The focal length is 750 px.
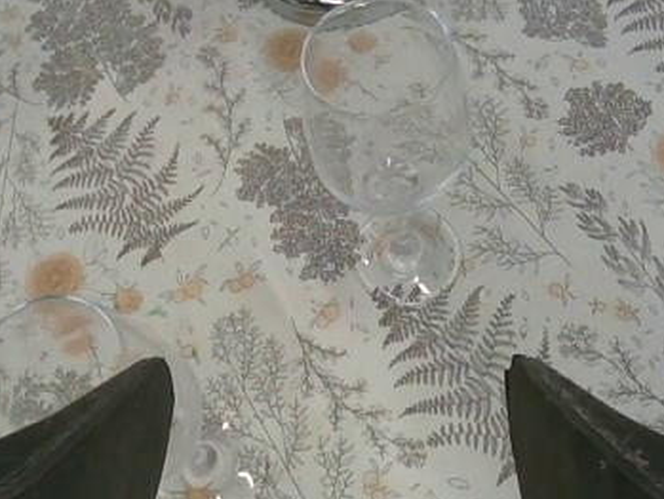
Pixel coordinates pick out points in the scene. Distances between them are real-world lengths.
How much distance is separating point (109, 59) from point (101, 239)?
156 mm

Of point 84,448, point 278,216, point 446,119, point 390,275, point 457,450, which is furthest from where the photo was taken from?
point 278,216

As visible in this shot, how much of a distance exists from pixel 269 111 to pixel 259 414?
22.0 centimetres

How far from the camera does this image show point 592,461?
0.320 ft

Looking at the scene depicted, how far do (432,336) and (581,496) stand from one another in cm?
35.4

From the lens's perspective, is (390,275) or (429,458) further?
(390,275)

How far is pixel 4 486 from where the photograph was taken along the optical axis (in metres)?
0.08

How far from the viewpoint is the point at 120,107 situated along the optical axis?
1.855 ft

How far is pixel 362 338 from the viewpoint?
46.1 cm

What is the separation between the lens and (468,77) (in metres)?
0.53

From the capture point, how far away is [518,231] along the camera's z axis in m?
0.48

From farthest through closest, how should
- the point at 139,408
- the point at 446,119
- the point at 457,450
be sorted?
the point at 457,450 → the point at 446,119 → the point at 139,408

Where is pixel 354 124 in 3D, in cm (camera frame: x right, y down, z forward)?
(1.0, -5.2, 31.8)

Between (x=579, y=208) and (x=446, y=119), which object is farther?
(x=579, y=208)

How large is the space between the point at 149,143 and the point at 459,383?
0.923ft

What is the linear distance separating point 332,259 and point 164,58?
0.22m

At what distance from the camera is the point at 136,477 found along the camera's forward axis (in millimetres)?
124

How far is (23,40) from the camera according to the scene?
610mm

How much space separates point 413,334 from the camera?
0.46 meters

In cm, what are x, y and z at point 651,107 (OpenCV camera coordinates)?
(21.5, -9.5, 50.0)

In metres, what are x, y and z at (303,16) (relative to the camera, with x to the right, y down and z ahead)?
(-0.021, -0.175, 0.569)

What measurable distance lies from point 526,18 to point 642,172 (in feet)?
0.48

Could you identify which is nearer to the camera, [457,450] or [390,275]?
[457,450]
